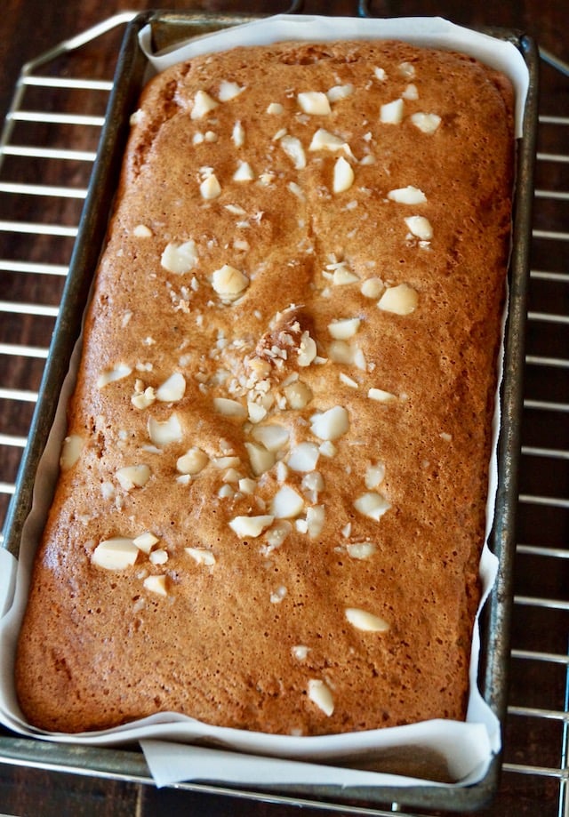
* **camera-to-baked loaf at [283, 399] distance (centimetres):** 38.6
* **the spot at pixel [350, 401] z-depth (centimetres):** 38.5
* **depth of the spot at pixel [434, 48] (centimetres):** 44.6
